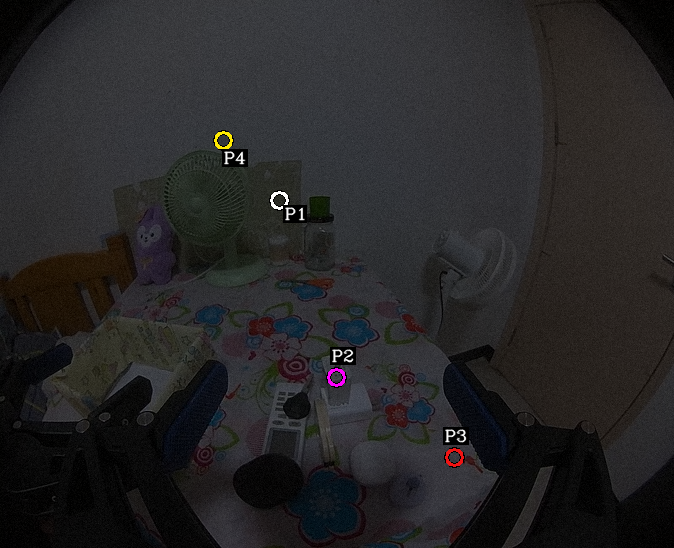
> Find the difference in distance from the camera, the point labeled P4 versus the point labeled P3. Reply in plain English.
Along the optical axis, the point labeled P4 is offset behind the point labeled P3 by 34.6cm.
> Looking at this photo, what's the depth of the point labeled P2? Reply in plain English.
Looking through the camera, the point labeled P2 is about 26.0cm away.
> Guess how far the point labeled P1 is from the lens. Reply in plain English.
Along the camera's viewing axis, the point labeled P1 is 69.5cm out.
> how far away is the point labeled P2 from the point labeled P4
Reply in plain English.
The segment joining the point labeled P4 and the point labeled P2 has a length of 65.9cm.
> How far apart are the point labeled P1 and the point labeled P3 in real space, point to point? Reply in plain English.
The segment joining the point labeled P1 and the point labeled P3 has a length of 70.8cm.
